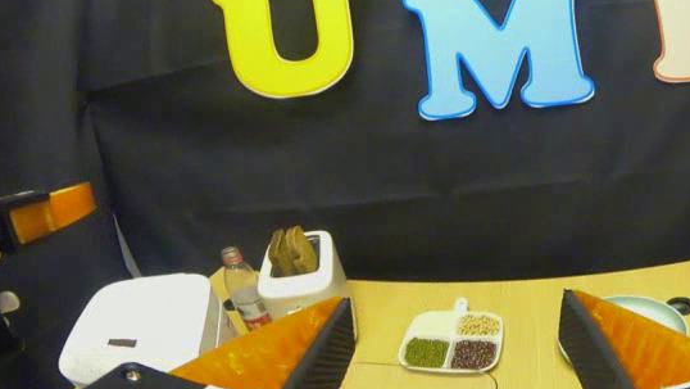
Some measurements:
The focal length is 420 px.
Input: need distance the rice cooker located at (143, 325) to the point at (277, 32)
No need to be exact.
Output: Roughly 0.65 meters in a straight line.
Input: Is the rice cooker located at (143, 325) or the point at (225, 371) the nearer one?
Output: Should be the point at (225, 371).
Input: Need the closer of the point at (187, 226) and the point at (407, 172) to the camera.
Output: The point at (407, 172) sits closer.
Input: Estimate the distance between the camera and the point at (577, 153). No need to be exact.
Output: It's roughly 0.69 meters from the lens.
Input: What distance separates the point at (277, 32) from the camera? No need to be exact.
Output: Maybe 0.78 meters.
